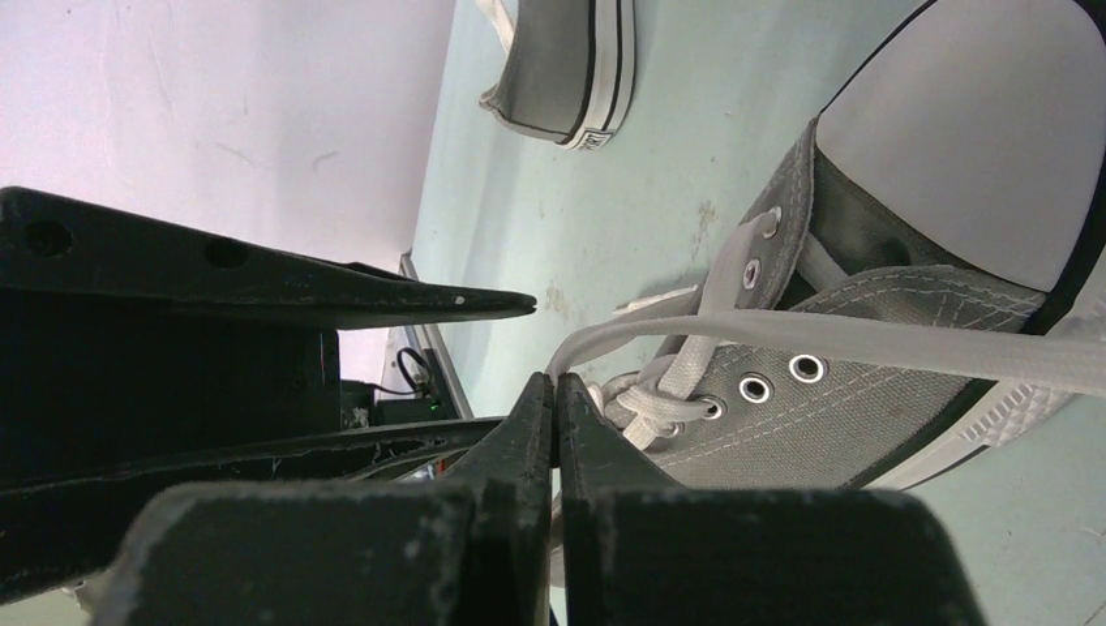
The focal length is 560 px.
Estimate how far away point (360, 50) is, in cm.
63.2
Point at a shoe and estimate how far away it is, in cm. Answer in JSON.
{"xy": [558, 98], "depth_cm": 28.8}
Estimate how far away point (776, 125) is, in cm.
21.3
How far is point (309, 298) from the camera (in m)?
0.144
